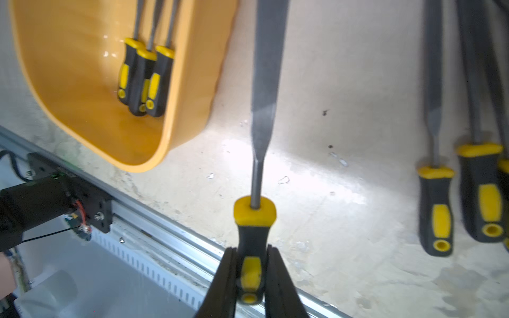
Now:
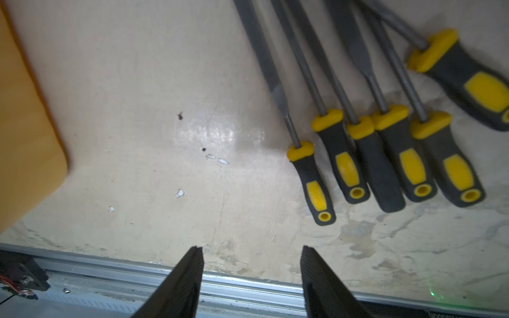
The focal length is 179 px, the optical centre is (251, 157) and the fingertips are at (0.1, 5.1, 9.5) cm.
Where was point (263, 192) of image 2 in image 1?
[369, 203]
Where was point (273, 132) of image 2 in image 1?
[409, 148]
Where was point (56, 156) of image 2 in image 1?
[202, 117]
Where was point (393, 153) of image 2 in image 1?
out of view
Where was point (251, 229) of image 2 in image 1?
[336, 239]
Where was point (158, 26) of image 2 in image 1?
[348, 38]
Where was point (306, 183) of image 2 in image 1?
[434, 204]
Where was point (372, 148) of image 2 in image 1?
out of view
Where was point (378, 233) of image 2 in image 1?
[486, 291]
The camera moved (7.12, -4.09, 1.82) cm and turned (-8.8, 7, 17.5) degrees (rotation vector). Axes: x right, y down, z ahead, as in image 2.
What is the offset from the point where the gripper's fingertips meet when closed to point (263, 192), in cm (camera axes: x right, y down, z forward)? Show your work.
Match in image 1: (369, 203)
Lens distortion: small
With the camera's turn undone = (369, 203) rotated by (8.8, -7, -17.5) degrees = (342, 142)
Disparity in x = 342 - 263 = 79 px
Pixels from centre = 342 - 251 = 91 px
Depth = (focal length × move right - pixels from centre × move ahead) / disparity = (179 × 7.12 - 91 × 1.82) / 79 = (1274.48 - 165.62) / 79 = 1108.86 / 79 = 14.0 cm
Right of the camera ≈ 0.9 cm
Down from the camera ≈ 2.5 cm
Offset = (right, down, depth) - fingertips = (0.9, 2.5, 14.0) - (0.1, 5.1, 9.5) = (0.8, -2.6, 4.5) cm
Between the fingers? no
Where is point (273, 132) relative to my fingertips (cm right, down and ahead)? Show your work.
Match in image 1: (409, 148)
Lens distortion: small
With the camera's turn undone = (409, 148) rotated by (8.8, -7, -17.5) degrees = (366, 81)
Disparity in x = 366 - 273 = 93 px
Pixels from centre = 366 - 251 = 115 px
Depth = (focal length × move right - pixels from centre × move ahead) / disparity = (179 × 7.12 - 115 × 1.82) / 93 = (1274.48 - 209.3) / 93 = 1065.18 / 93 = 11.5 cm
Right of the camera = (x - centre x) × depth / focal length = (273 - 251) × 11.5 / 179 = 1.4 cm
Down from the camera = (y - centre y) × depth / focal length = (132 - 157) × 11.5 / 179 = -1.6 cm
Offset = (right, down, depth) - fingertips = (1.4, -1.6, 11.5) - (0.1, 5.1, 9.5) = (1.3, -6.7, 2.0) cm
Between the fingers? no
